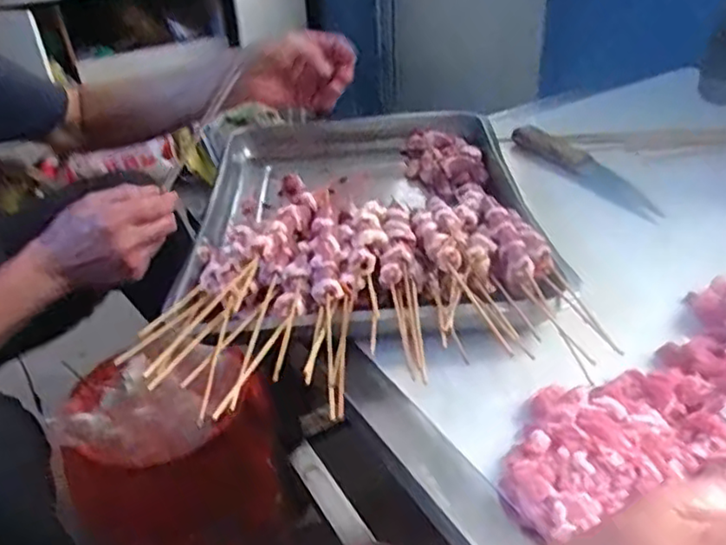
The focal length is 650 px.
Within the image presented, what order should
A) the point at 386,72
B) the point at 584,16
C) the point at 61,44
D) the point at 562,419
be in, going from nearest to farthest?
the point at 562,419 < the point at 584,16 < the point at 61,44 < the point at 386,72

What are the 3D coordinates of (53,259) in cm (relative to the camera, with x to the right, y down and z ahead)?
(-27.4, -1.1, 56.6)

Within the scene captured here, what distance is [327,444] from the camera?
96.7 centimetres

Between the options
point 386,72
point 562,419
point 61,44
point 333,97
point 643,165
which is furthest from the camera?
point 386,72

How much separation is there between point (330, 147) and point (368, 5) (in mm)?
1457

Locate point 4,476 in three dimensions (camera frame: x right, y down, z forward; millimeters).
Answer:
(-324, 185, 572)

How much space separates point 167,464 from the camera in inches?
31.31

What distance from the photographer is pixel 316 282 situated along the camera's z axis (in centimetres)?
51.7

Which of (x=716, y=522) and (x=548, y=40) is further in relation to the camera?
(x=548, y=40)

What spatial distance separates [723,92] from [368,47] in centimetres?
144.9

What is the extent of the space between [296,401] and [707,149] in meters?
0.612

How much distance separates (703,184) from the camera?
2.381 ft

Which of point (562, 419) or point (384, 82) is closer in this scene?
point (562, 419)

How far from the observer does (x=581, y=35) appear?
140.8 centimetres

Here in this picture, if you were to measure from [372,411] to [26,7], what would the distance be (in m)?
1.428

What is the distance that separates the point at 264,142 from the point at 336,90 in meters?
0.149

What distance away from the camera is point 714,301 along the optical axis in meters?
0.523

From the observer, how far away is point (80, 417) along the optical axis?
2.620 ft

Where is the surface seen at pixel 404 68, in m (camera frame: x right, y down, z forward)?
(0.140, -0.695, 2.252)

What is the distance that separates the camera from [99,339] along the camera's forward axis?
3.943 ft

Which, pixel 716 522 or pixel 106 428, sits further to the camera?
pixel 106 428

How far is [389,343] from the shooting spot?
1.714ft

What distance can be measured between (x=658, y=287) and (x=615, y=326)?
0.058 meters
